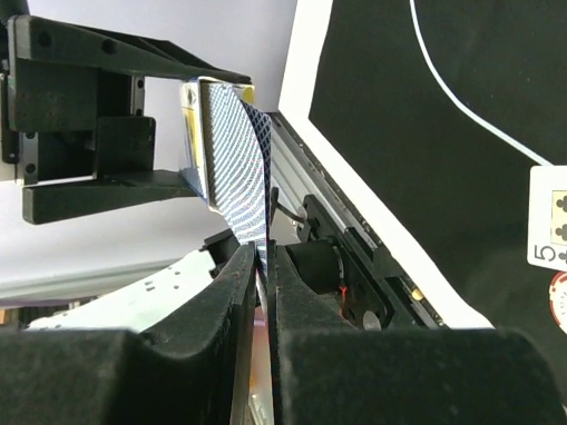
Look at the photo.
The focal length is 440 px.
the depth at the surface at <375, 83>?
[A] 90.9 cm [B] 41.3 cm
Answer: B
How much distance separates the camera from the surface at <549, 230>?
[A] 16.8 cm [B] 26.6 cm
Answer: B
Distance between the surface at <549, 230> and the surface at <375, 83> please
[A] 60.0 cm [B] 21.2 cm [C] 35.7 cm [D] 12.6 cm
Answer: B
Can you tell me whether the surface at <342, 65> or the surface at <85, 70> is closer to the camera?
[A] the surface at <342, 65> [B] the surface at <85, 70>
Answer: B
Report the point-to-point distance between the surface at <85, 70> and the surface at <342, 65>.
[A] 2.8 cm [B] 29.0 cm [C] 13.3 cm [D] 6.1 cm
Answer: B
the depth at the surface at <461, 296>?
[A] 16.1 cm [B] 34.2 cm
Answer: B
